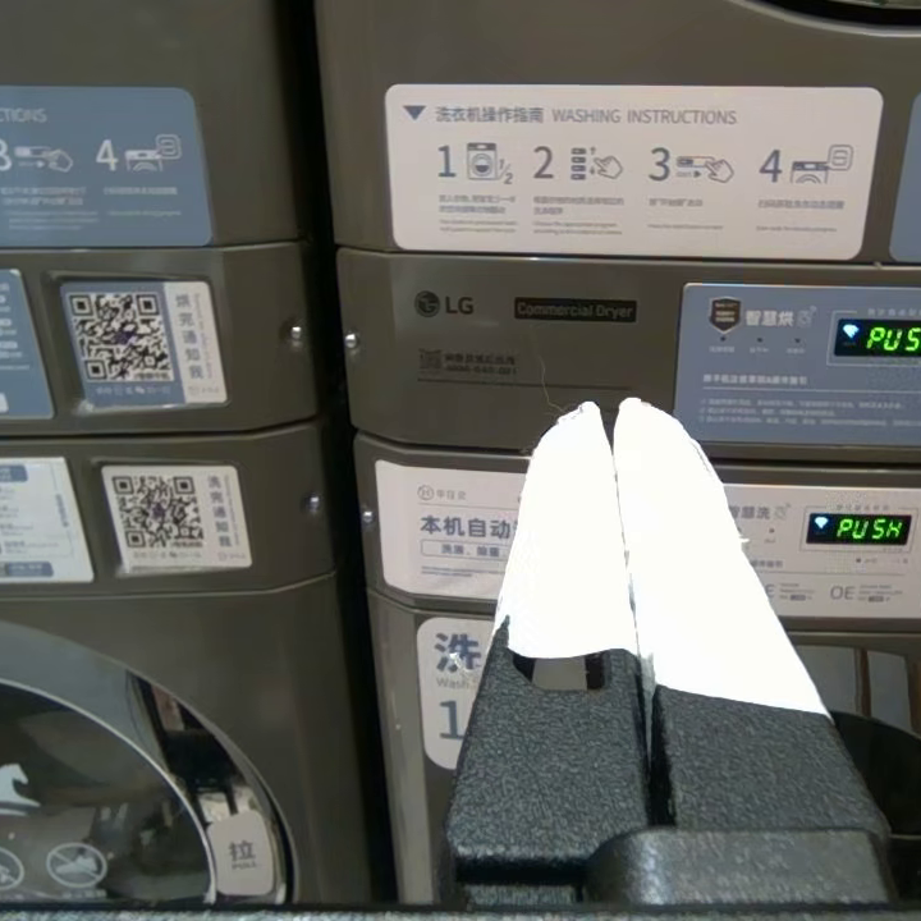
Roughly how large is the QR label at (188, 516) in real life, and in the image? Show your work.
Physical span ~ 9.7 cm
Opposite edges: (113, 519), (244, 514)
Span in pixels = sqrt((244 - 113)**2 + (519 - 514)**2) = 131 px
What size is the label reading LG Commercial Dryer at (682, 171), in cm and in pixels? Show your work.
Physical span ~ 28.3 cm
Opposite edges: (389, 168), (870, 174)
Span in pixels = sqrt((870 - 389)**2 + (174 - 168)**2) = 481 px
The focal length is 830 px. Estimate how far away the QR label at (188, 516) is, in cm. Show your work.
Distance from the camera = focal length * physical span / span in pixels = 830 * 9.7 / 131 = 61.5 cm
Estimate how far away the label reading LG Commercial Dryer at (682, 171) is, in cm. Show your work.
Distance from the camera = focal length * physical span / span in pixels = 830 * 28.3 / 481 = 48.8 cm
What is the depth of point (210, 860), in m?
0.756
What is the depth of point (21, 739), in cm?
71.7
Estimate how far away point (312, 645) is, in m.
0.689
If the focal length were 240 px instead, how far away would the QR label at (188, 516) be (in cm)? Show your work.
Distance from the camera = focal length * physical span / span in pixels = 240 * 9.7 / 131 = 17.8 cm
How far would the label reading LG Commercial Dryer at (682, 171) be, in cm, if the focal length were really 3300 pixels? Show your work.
Distance from the camera = focal length * physical span / span in pixels = 3300 * 28.3 / 481 = 194.2 cm
